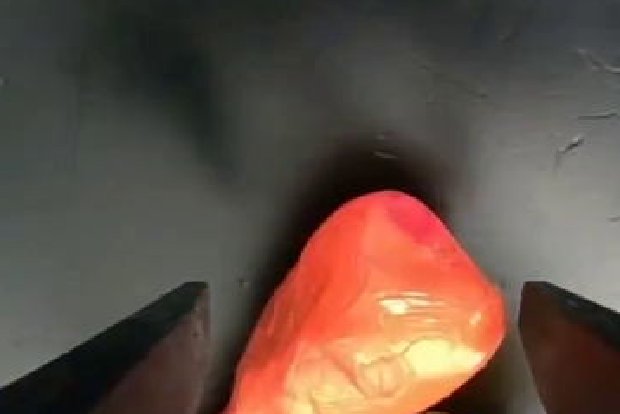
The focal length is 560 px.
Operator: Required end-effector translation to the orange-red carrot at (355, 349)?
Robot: 0.2 inches to the left; 0.1 inches down; 0.3 inches back.
